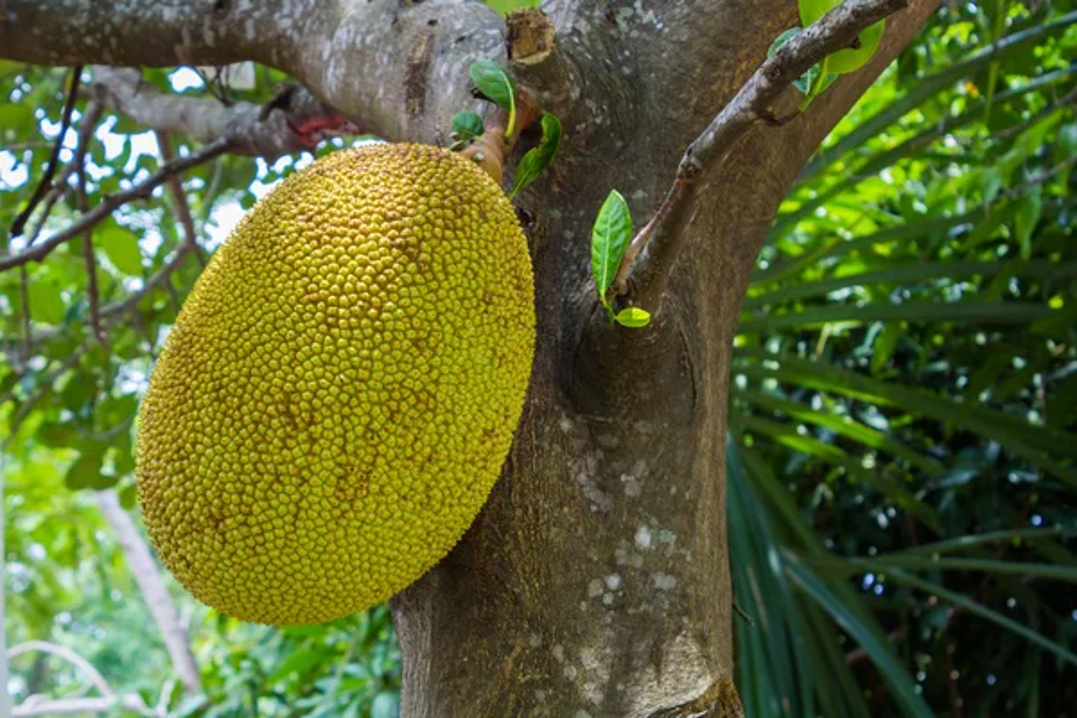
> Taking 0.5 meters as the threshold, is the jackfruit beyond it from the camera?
Yes.
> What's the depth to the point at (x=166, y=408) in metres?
1.34
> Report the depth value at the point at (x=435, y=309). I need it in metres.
1.30
